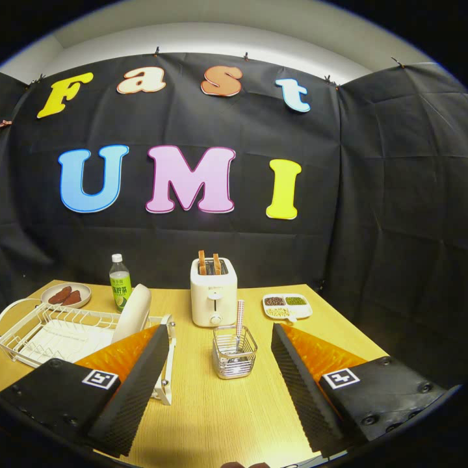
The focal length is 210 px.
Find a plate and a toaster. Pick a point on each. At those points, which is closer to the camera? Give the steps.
Plate: pixel (76, 286), depth ~ 64.8 cm
Toaster: pixel (211, 286), depth ~ 50.2 cm
Depths: 50.2 < 64.8
Closer: toaster
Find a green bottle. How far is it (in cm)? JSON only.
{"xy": [119, 273], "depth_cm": 53.2}
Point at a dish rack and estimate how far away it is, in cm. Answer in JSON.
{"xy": [61, 332], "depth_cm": 38.8}
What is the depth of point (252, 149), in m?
0.821
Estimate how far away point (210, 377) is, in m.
0.345
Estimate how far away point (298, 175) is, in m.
0.892
